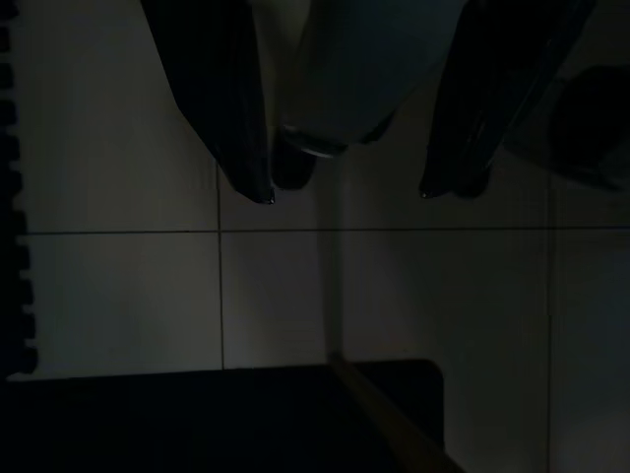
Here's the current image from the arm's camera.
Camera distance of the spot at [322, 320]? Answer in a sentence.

The camera is separated from the spot at [322, 320] by 66.1cm.

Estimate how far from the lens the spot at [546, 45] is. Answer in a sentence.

In camera coordinates, the spot at [546, 45] has a depth of 6.4cm.

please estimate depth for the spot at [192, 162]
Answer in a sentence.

The camera depth at the spot at [192, 162] is 63.1cm.

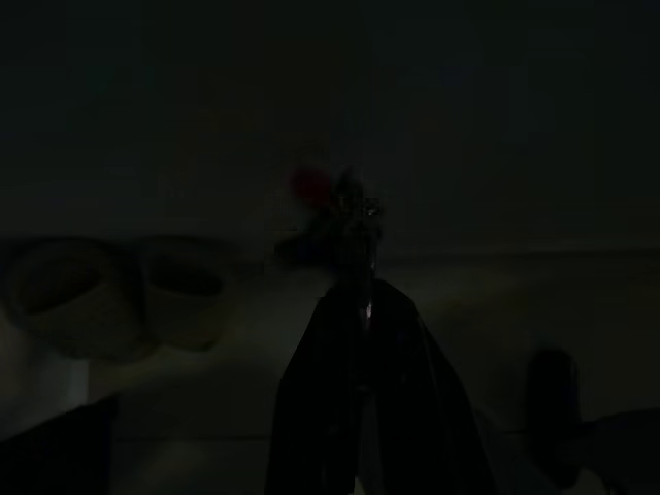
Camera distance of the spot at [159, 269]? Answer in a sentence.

The camera is separated from the spot at [159, 269] by 46.0cm.

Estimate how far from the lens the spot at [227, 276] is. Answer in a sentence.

In camera coordinates, the spot at [227, 276] has a depth of 47.6cm.

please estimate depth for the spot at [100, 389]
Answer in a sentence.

The camera depth at the spot at [100, 389] is 65.1cm.

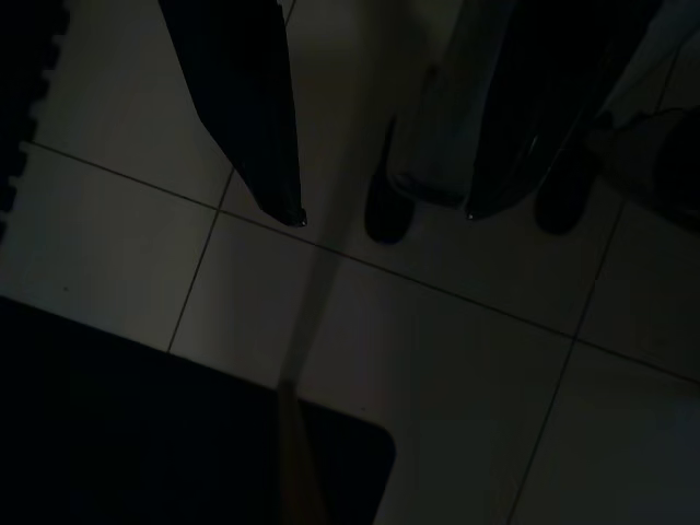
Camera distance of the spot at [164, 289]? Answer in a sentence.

The camera is separated from the spot at [164, 289] by 65.8cm.

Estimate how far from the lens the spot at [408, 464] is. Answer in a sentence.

In camera coordinates, the spot at [408, 464] has a depth of 66.9cm.

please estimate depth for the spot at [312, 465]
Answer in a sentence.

The camera depth at the spot at [312, 465] is 47.8cm.

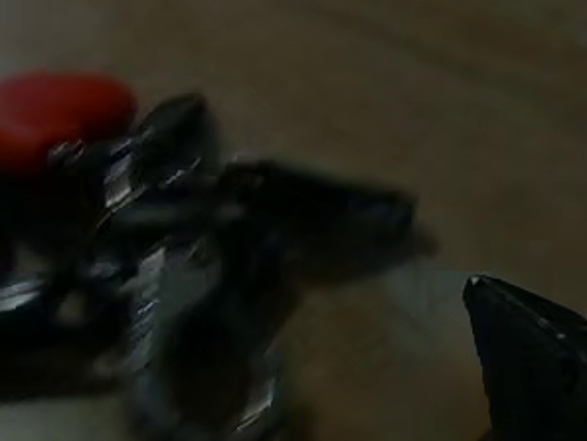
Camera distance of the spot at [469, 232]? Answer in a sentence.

The camera is separated from the spot at [469, 232] by 15.3cm.

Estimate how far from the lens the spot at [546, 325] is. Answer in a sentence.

In camera coordinates, the spot at [546, 325] has a depth of 9.6cm.

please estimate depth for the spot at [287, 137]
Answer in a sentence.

The camera depth at the spot at [287, 137] is 18.0cm.

